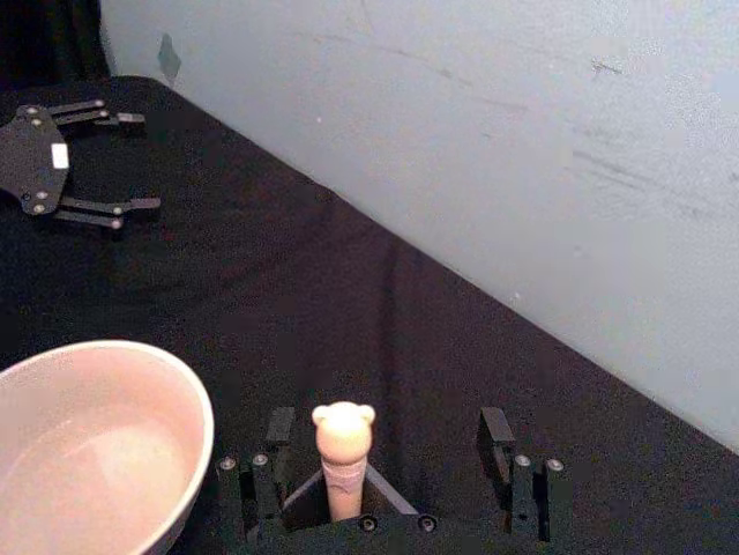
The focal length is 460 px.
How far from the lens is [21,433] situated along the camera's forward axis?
0.827ft

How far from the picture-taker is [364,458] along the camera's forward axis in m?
0.16

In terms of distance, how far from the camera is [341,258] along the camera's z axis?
462 millimetres

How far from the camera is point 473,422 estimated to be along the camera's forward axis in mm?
340

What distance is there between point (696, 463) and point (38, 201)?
491 mm

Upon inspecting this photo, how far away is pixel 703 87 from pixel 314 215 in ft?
1.17

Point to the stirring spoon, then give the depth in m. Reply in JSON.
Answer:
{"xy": [343, 444], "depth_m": 0.150}

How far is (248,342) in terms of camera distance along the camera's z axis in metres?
0.37

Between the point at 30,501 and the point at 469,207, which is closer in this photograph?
the point at 30,501

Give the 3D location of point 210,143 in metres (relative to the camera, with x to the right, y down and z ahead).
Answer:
(-0.207, -0.178, 0.603)

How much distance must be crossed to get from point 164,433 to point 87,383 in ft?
0.18

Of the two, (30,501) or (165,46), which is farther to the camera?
(165,46)

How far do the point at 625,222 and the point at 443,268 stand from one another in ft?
0.57

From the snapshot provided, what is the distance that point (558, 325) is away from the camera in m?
0.42

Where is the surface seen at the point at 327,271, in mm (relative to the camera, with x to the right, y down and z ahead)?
(-38, -6, 444)

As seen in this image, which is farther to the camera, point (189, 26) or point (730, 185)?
point (189, 26)

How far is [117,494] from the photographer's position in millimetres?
260

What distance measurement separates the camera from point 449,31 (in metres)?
0.38
